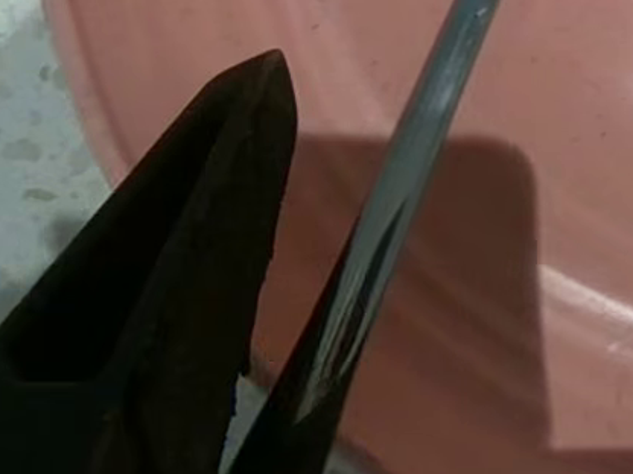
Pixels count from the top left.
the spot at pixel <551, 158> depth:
13 cm.
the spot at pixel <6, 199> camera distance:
16 cm.
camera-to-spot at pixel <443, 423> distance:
12 cm.
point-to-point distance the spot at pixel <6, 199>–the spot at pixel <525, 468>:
9 cm.
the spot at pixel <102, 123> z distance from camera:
13 cm.
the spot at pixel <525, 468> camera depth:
12 cm.
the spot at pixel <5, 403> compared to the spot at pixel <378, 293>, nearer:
The spot at pixel <5, 403>.
